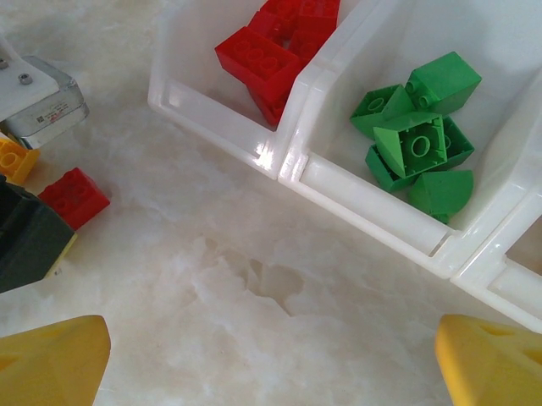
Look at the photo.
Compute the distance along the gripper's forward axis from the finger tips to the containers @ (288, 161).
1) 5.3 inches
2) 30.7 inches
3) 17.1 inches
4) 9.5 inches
1) 5.3 inches

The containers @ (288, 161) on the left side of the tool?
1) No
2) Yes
1) No

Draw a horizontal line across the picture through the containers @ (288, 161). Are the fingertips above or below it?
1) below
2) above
1) below

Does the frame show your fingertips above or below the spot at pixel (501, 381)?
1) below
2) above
2) above

